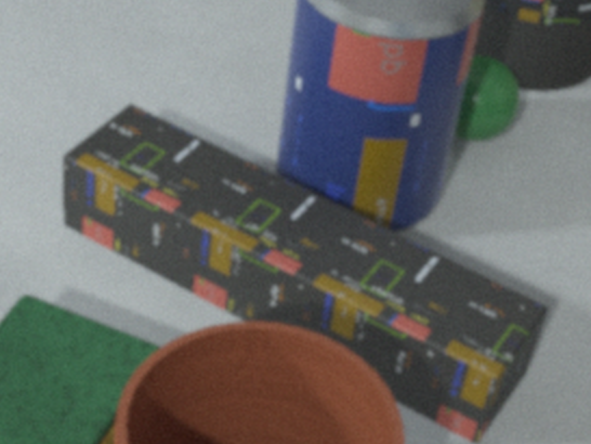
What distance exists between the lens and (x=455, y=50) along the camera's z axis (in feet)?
1.746

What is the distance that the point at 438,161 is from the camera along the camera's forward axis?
57.5 cm

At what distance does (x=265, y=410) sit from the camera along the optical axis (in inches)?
17.85

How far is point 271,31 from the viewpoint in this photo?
27.47 inches

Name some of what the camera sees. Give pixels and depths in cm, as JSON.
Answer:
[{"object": "can", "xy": [377, 72], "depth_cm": 52.7}, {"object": "box", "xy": [301, 265], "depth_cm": 51.7}]

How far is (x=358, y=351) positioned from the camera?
51.7 cm
